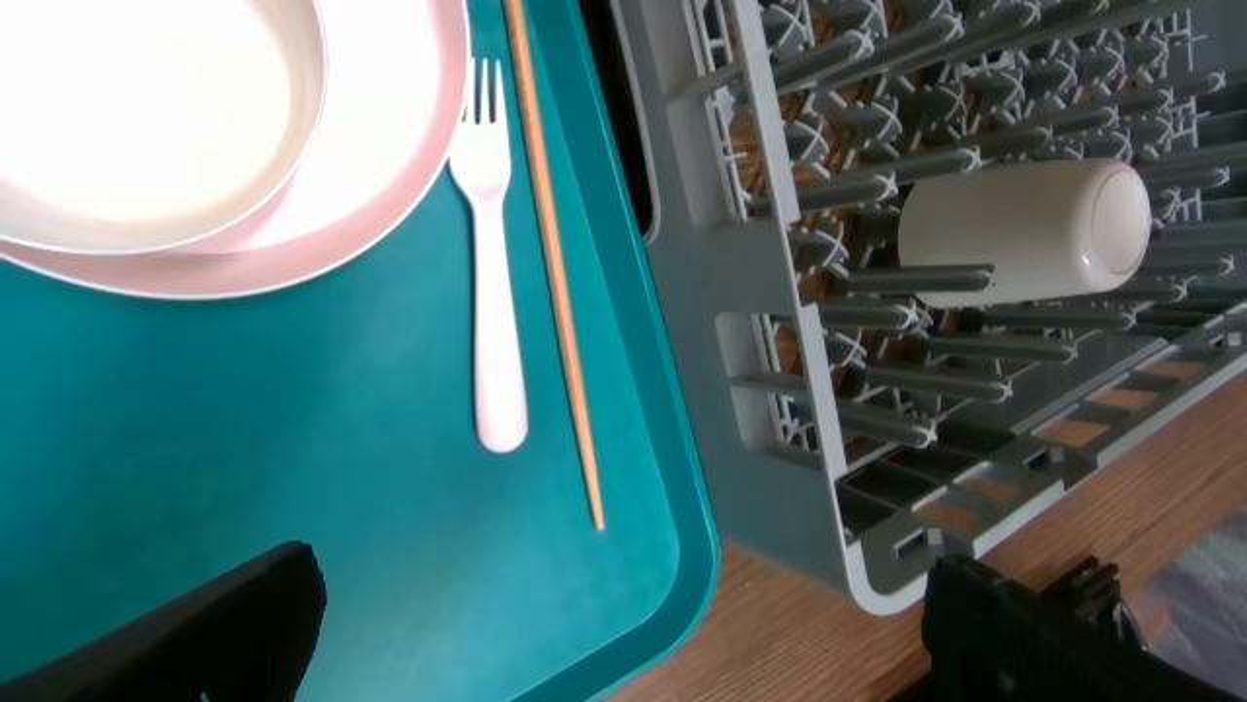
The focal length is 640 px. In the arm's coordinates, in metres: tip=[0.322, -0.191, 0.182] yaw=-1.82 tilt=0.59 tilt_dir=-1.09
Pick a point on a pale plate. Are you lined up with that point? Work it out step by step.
Pale plate: at (400, 39)
Spot straight below the gripper: (422, 401)
Gap right in the image: about -0.007 m
Gap up in the image: about 0.142 m
Image right, in the arm's axes = (cos(yaw), sin(yaw)) = (cos(-1.82), sin(-1.82)) = (-0.247, -0.969)
Image up, in the arm's axes = (-sin(yaw), cos(yaw)) = (0.969, -0.247)
Move = gap right * image right + gap up * image up = -0.007 * (-0.247, -0.969) + 0.142 * (0.969, -0.247) = (0.139, -0.028) m
Target = tip + move = (0.322, -0.191) + (0.139, -0.028) = (0.461, -0.219) m
Distance to move = sqrt(0.139^2 + (-0.028)^2) = 0.142 m
Lined up (within 0.02 m)? 0.142 >= 0.02, so no
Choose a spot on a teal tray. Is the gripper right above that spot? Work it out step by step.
Teal tray: at (226, 428)
Spot straight below the gripper: (422, 401)
Gap right in the image: about -0.070 m
Gap up in the image: about -0.006 m
Image right, in the arm's axes = (cos(yaw), sin(yaw)) = (cos(-1.82), sin(-1.82)) = (-0.247, -0.969)
Image up, in the arm's axes = (-sin(yaw), cos(yaw)) = (0.969, -0.247)
Move = gap right * image right + gap up * image up = -0.070 * (-0.247, -0.969) + (-0.006) * (0.969, -0.247) = (0.011, 0.069) m
Target = tip + move = (0.322, -0.191) + (0.011, 0.069) = (0.333, -0.122) m
Distance to move = sqrt(0.011^2 + 0.069^2) = 0.070 m
Lined up (within 0.02 m)? 0.070 >= 0.02, so no
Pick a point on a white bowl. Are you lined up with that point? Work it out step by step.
White bowl: at (162, 90)
Spot straight below the gripper: (422, 401)
Gap right in the image: about -0.084 m
Gap up in the image: about 0.112 m
Image right, in the arm's axes = (cos(yaw), sin(yaw)) = (cos(-1.82), sin(-1.82)) = (-0.247, -0.969)
Image up, in the arm's axes = (-sin(yaw), cos(yaw)) = (0.969, -0.247)
Move = gap right * image right + gap up * image up = -0.084 * (-0.247, -0.969) + 0.112 * (0.969, -0.247) = (0.129, 0.054) m
Target = tip + move = (0.322, -0.191) + (0.129, 0.054) = (0.451, -0.137) m
Distance to move = sqrt(0.129^2 + 0.054^2) = 0.140 m
Lined up (within 0.02 m)? 0.140 >= 0.02, so no
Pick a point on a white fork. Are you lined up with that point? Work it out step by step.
White fork: at (482, 139)
Spot straight below the gripper: (422, 401)
Gap right in the image: about 0.024 m
Gap up in the image: about 0.107 m
Image right, in the arm's axes = (cos(yaw), sin(yaw)) = (cos(-1.82), sin(-1.82)) = (-0.247, -0.969)
Image up, in the arm's axes = (-sin(yaw), cos(yaw)) = (0.969, -0.247)
Move = gap right * image right + gap up * image up = 0.024 * (-0.247, -0.969) + 0.107 * (0.969, -0.247) = (0.098, -0.050) m
Target = tip + move = (0.322, -0.191) + (0.098, -0.050) = (0.420, -0.241) m
Distance to move = sqrt(0.098^2 + (-0.050)^2) = 0.110 m
Lined up (within 0.02 m)? 0.110 >= 0.02, so no
